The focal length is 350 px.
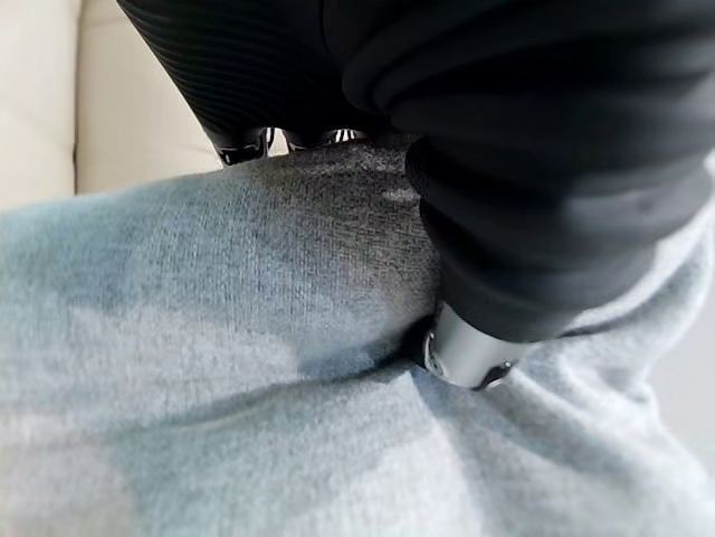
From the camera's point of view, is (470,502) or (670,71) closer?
(670,71)

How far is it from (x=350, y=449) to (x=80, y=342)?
0.255 ft

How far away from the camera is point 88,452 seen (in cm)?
9.8

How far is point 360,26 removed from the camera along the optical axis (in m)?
0.053

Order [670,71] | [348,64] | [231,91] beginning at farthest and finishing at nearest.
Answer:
[231,91], [348,64], [670,71]

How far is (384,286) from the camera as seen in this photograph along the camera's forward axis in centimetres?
8.3

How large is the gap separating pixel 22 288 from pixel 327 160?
89 millimetres

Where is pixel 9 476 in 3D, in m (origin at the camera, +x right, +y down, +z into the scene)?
(-0.096, 0.050, 0.092)

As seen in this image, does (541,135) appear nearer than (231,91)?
Yes

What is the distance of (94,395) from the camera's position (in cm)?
9.7

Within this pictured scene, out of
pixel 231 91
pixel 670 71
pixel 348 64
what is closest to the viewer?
pixel 670 71

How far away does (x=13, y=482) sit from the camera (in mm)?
92

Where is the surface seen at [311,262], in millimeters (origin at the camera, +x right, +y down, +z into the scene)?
(-12, -6, 80)

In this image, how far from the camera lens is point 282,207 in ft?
0.276

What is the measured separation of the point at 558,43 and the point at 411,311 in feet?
0.195

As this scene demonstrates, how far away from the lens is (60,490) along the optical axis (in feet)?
0.299

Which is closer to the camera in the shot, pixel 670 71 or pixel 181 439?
pixel 670 71

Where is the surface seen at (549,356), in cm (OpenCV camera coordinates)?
(5.5, 2.0, 10.5)

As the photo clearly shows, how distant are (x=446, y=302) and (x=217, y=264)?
0.178 ft

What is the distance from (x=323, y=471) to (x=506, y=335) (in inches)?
2.30

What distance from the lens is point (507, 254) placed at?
0.206ft

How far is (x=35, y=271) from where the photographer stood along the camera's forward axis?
3.72 inches

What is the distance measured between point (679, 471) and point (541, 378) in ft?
0.164
